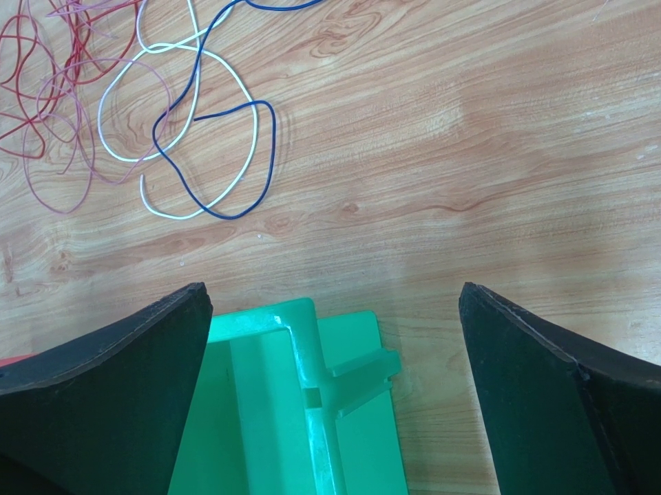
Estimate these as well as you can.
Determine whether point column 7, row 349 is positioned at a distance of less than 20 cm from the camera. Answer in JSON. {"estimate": false}
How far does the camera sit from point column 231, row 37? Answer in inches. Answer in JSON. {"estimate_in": 11.6}
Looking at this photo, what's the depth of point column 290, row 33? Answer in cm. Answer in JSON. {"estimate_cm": 27.0}
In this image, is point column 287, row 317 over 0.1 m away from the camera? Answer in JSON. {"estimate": true}
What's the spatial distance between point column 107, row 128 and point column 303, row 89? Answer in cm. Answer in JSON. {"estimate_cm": 18.9}
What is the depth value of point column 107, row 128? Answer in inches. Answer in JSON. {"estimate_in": 14.1}
